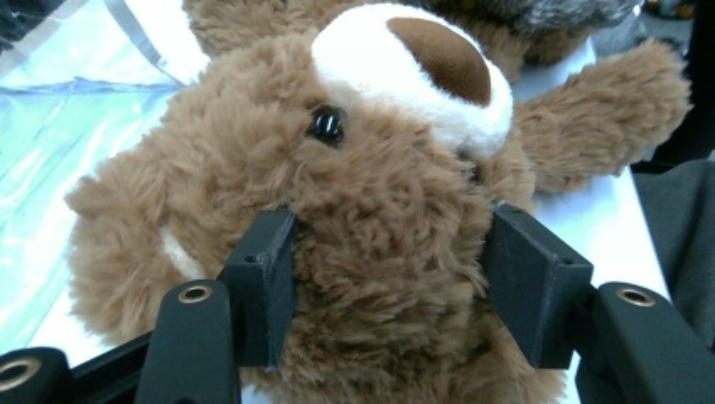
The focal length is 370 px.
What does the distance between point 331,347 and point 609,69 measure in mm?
158

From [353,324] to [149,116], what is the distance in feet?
0.873

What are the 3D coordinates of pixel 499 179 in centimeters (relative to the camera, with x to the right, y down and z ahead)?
(3.9, -0.6, 10.0)

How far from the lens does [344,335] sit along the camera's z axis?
0.087 meters

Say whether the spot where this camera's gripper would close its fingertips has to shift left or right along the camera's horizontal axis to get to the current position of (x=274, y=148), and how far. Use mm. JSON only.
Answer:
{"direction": "left", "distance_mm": 30}

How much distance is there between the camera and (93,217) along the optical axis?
95 mm

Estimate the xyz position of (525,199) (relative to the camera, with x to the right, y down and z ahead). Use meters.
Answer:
(0.048, -0.001, 0.105)

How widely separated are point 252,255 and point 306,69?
0.053m

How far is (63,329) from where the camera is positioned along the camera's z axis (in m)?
0.191

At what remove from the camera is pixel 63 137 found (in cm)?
27.8

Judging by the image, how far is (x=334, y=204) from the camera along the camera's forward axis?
0.277 ft

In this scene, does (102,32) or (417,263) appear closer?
(417,263)

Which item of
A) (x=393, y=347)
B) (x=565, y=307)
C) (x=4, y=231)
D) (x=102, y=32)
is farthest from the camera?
(x=102, y=32)

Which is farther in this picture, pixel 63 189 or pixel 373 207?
pixel 63 189

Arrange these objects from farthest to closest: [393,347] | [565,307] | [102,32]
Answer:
[102,32]
[393,347]
[565,307]

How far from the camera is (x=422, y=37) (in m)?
0.098

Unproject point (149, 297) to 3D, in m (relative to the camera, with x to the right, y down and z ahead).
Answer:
(-0.052, 0.024, 0.091)

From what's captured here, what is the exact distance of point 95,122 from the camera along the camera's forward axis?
283mm

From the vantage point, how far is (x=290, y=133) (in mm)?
91

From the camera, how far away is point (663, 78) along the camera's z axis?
14.6cm

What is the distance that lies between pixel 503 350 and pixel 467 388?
0.013 meters

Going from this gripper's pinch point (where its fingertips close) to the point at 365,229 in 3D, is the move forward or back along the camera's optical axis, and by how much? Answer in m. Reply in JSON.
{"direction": "back", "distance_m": 0.029}

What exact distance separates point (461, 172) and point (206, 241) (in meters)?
0.065

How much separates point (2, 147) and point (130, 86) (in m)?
0.104

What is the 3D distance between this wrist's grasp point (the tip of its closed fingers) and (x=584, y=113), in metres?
0.109

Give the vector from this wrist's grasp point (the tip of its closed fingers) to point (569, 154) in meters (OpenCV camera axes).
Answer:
(0.085, -0.029, 0.049)

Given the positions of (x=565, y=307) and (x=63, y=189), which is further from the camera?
(x=63, y=189)
